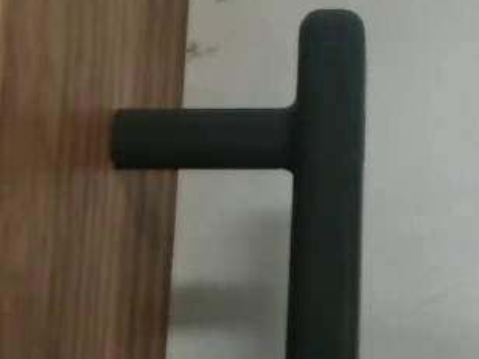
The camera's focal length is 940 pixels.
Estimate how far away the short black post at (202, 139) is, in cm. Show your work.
True span: about 1.2 cm
Endpoints: (202, 109), (202, 168)
Apparent span = 168 - 109 = 59 px
Distance from the camera = focal length * true span / apparent span = 940 * 1.2 / 59 = 19.1 cm
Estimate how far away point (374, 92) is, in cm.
27.3
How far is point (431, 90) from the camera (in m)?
0.271
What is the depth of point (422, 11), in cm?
27.6
